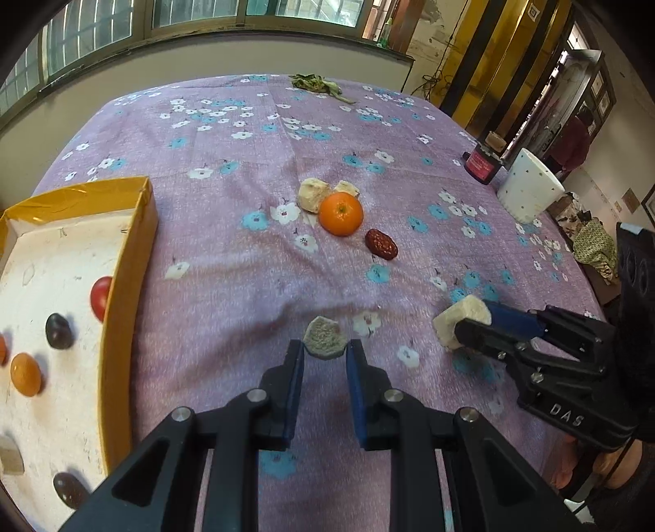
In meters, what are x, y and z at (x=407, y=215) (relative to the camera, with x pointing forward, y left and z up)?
(0.242, -0.086, 0.069)

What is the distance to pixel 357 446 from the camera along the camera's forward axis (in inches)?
4.98

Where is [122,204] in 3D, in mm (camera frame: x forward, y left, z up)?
(160, 176, 68)

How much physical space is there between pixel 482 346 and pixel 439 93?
1637 mm

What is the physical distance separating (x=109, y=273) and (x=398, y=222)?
0.260 metres

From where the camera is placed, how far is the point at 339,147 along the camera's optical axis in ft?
0.935

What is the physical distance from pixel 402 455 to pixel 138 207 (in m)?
0.196

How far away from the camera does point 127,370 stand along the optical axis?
0.109 meters

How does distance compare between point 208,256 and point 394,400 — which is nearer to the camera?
point 394,400

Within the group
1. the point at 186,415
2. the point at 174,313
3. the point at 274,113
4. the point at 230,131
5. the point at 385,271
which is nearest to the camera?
the point at 186,415

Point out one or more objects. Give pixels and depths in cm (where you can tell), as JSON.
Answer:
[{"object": "wrinkled red date", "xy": [381, 244], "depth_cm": 19.5}, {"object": "purple flowered tablecloth", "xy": [253, 135], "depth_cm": 27.2}, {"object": "round orange tangerine", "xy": [340, 214], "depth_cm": 18.7}, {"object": "white floor", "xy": [75, 262]}]

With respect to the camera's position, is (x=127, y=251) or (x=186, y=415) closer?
(x=186, y=415)

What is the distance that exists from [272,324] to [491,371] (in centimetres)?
18.3

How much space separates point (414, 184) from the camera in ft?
0.914

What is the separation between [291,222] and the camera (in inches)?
7.96

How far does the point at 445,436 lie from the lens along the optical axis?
2.47 inches

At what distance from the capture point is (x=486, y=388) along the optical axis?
0.527ft

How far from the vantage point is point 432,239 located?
0.763 ft
